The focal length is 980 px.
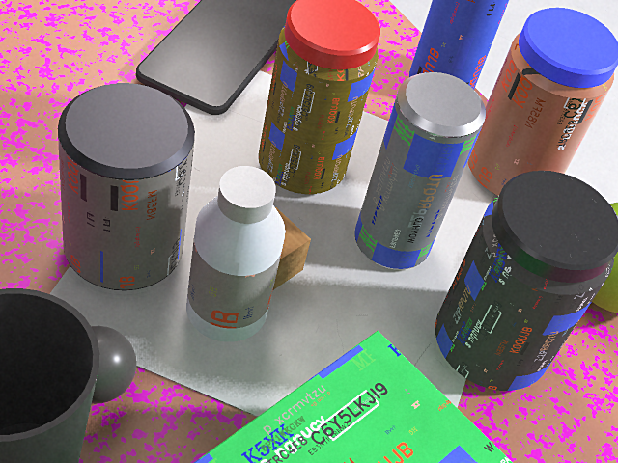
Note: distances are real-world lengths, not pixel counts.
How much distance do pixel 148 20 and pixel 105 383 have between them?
1.132ft

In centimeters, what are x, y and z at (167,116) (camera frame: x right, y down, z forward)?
(-7.9, -6.5, 55.3)

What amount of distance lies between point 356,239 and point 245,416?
150 millimetres

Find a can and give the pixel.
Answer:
(418, 168)

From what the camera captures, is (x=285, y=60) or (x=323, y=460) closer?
(x=323, y=460)

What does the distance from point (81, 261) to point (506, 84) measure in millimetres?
297

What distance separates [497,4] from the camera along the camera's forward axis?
0.690 metres

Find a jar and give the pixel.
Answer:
(318, 93)

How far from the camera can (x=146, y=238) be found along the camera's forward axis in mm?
568

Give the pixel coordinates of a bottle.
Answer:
(235, 257)

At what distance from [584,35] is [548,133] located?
0.222 feet

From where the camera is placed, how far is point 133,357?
1.785ft

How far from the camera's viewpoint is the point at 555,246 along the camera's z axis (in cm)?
51.3

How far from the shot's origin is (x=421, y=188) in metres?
0.585

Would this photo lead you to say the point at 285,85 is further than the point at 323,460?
Yes

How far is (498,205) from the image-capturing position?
528 millimetres

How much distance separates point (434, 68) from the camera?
2.425 ft

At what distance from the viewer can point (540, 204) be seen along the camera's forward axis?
0.531 m

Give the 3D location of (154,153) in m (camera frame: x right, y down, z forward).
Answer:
(-0.084, -0.042, 0.533)
